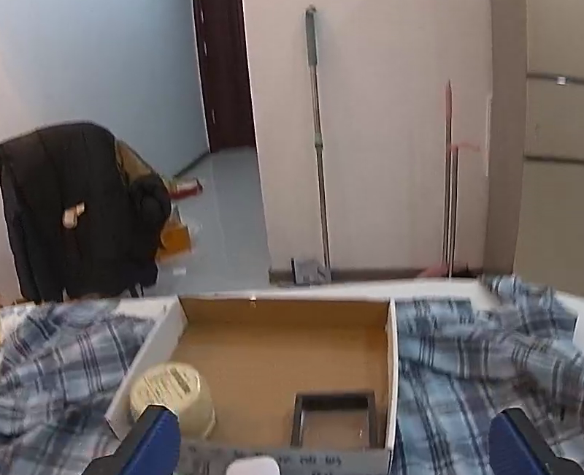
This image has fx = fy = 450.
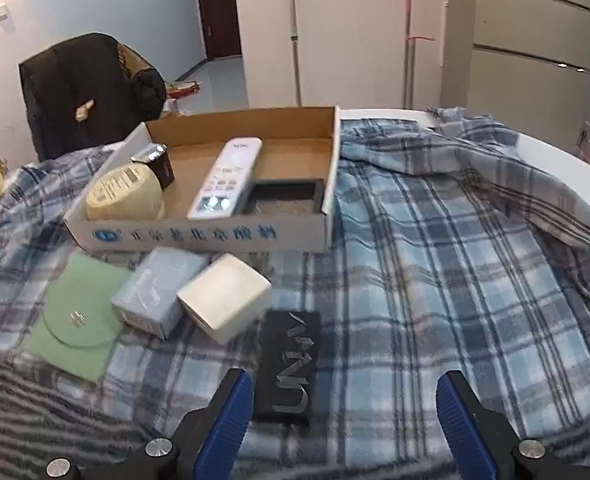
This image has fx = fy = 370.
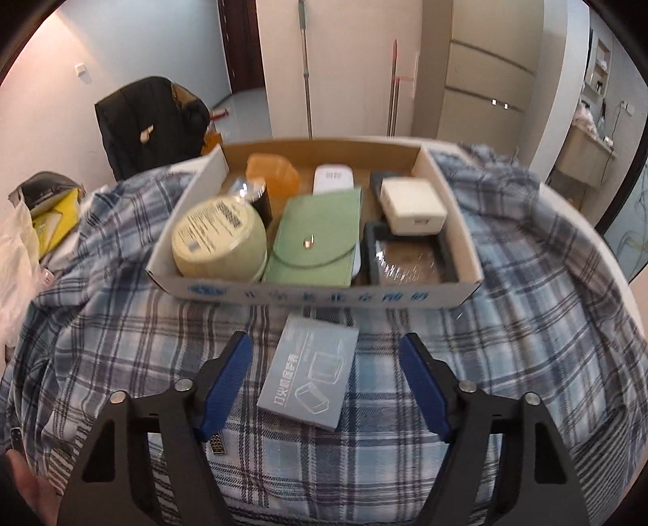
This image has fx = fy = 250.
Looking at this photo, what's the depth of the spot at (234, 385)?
It's about 8 cm away.
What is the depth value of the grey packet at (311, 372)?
Roughly 13 cm.
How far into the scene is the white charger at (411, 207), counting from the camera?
Around 18 cm.
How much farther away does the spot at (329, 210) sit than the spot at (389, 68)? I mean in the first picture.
It's 27 cm deeper.
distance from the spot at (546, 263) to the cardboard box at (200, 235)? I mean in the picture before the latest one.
They're about 27 cm apart.
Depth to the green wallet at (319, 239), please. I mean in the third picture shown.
I'd say 18 cm.
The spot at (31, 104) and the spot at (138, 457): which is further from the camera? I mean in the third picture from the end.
The spot at (31, 104).
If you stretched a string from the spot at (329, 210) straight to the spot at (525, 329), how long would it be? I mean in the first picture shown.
Just about 148 cm.
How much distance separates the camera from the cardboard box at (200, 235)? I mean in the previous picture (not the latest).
Close to 28 cm.
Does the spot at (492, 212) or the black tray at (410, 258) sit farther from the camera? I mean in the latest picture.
The spot at (492, 212) is further.
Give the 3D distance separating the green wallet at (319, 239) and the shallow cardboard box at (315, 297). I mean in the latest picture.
Somewhere around 5 cm.
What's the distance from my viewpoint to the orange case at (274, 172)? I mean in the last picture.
Around 20 cm.
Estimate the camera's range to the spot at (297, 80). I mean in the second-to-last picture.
Looks like 164 cm.
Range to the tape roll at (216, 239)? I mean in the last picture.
Approximately 16 cm.
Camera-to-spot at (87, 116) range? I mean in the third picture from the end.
The camera is 259 cm from the spot at (87, 116).
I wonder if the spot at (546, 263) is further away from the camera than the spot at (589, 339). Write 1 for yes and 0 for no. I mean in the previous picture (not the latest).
1
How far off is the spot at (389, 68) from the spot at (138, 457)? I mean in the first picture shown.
Straight line: 173 cm.
